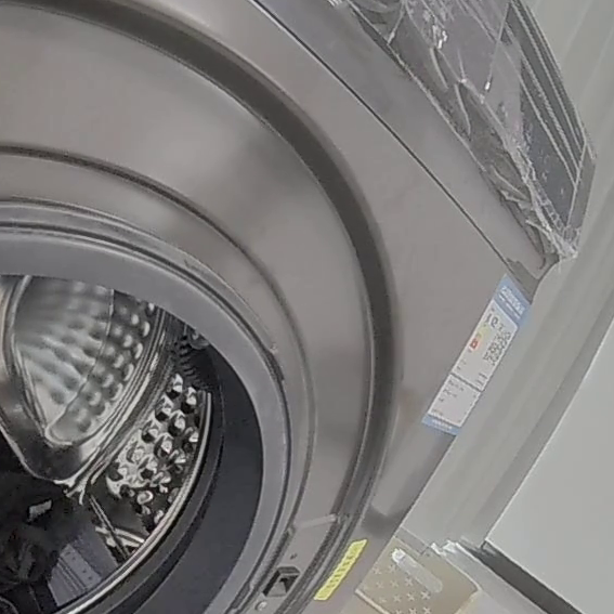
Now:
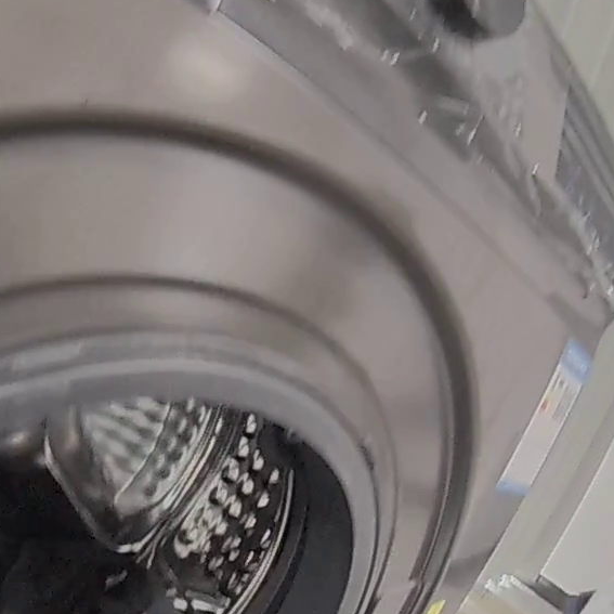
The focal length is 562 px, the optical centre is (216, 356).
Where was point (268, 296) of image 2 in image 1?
[162, 181]
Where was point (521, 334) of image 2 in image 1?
[448, 259]
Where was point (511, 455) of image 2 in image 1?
[439, 390]
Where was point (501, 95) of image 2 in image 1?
out of view
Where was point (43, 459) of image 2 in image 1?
out of view
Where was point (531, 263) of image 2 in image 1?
[459, 185]
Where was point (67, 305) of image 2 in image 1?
out of view
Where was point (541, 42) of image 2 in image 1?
out of view
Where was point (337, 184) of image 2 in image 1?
[239, 67]
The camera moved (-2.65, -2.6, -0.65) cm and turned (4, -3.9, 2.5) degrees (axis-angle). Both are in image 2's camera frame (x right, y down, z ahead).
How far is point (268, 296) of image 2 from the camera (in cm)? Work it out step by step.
In image 1: (162, 181)
Lens distortion: small
With the camera's turn undone = (162, 181) rotated by (-4, 3.9, -2.5) degrees = (195, 226)
Disparity in x = 195 - 268 = -73 px
Pixels from centre = 195 - 216 = -21 px
Depth = (focal length × move right - pixels from centre × move ahead) / disparity = (562 × (-2.65) - (-21) × (-0.65)) / (-73) = (-1489.3 - 13.65) / (-73) = -1502.95 / (-73) = 20.6 cm
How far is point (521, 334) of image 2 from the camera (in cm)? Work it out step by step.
In image 1: (448, 259)
Lens distortion: too large to triangulate
Depth by eye ≈ 28.7 cm
